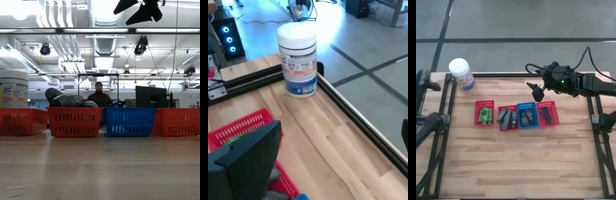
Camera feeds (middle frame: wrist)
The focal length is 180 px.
With the gripper as reference, the big white-lidded jar seen at column 297, row 58 sits to the left.
